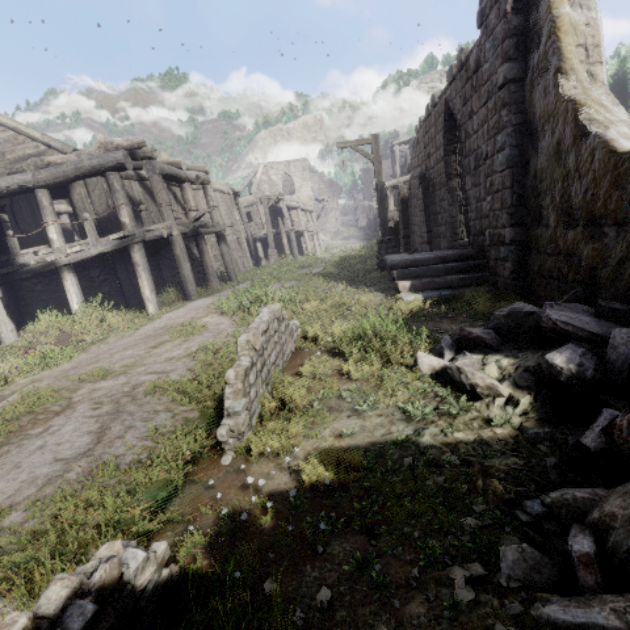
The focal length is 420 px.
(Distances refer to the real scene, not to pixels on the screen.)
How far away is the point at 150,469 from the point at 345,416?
2146 millimetres

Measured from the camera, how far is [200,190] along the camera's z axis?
24116 mm

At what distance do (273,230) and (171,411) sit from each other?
31326mm

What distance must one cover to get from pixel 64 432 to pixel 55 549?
2299mm

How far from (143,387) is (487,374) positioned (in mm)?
4770

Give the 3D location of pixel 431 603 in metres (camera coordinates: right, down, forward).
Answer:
(0.72, 1.80, 2.51)

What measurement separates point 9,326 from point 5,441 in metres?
8.07

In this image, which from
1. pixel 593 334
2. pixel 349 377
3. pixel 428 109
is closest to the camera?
pixel 593 334

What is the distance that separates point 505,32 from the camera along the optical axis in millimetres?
7509

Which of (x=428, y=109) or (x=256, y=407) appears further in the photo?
(x=428, y=109)

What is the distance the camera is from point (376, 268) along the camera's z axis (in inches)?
635

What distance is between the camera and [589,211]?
5.86 metres

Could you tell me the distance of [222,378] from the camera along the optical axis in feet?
18.9

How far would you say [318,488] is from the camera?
3714 mm

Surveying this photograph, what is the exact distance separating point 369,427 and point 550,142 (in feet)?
18.4

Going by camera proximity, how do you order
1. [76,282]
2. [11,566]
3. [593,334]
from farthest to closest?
[76,282] > [593,334] > [11,566]

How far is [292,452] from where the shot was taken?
14.2ft

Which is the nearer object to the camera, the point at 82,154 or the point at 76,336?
the point at 76,336

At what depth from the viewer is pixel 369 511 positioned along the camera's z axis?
331cm

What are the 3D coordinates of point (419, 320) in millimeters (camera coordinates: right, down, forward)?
(1990, 126, 7924)

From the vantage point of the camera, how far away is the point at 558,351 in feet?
13.6

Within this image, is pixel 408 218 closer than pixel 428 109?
No

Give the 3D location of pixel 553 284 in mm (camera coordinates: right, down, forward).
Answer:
(4159, -526, 7233)
